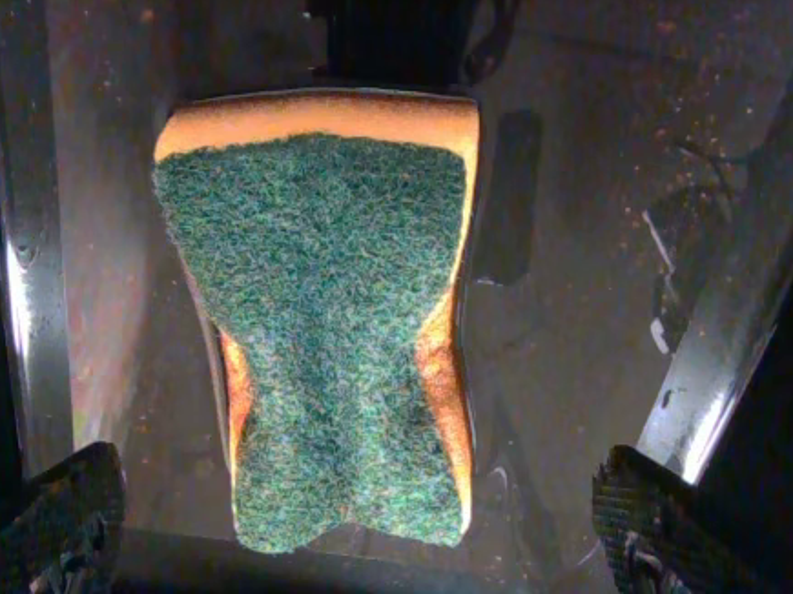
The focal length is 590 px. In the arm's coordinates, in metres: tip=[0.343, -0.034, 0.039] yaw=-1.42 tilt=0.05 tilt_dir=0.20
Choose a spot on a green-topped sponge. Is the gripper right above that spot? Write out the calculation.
Green-topped sponge: at (327, 303)
Where the gripper would land: (355, 419)
Error right in the picture ≈ -0.005 m
Error up in the picture ≈ 0.024 m
Picture right, in the arm's axes = (cos(yaw), sin(yaw)) = (cos(-1.42), sin(-1.42)) = (0.150, -0.989)
Picture up, in the arm's axes = (-sin(yaw), cos(yaw)) = (0.989, 0.150)
Move = error right × picture right + error up × picture up = -0.005 × (0.150, -0.989) + 0.024 × (0.989, 0.150) = (0.023, 0.009) m
Goal = tip + move = (0.343, -0.034) + (0.023, 0.009) = (0.366, -0.025) m
Distance to move = √(0.023² + 0.009²) = 0.025 m
Lined up (within 0.02 m)? 0.025 ≥ 0.02, so no
